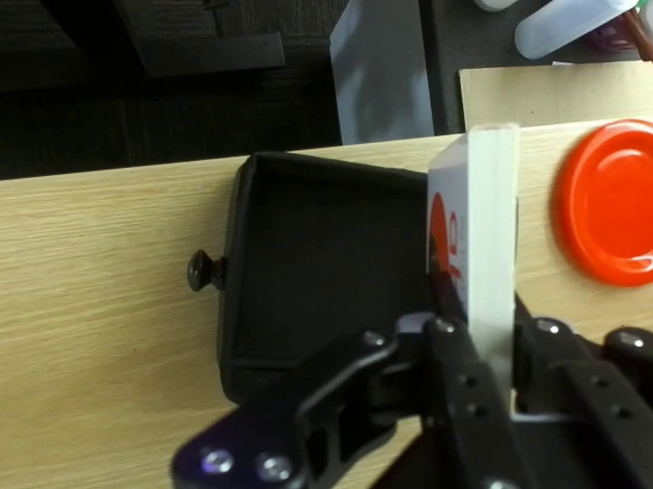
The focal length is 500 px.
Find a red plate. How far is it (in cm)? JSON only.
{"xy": [627, 185], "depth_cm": 40.4}
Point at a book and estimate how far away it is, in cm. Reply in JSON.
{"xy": [473, 168], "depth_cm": 13.1}
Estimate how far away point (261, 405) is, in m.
0.10
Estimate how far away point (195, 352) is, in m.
0.31
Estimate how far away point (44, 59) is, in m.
0.89
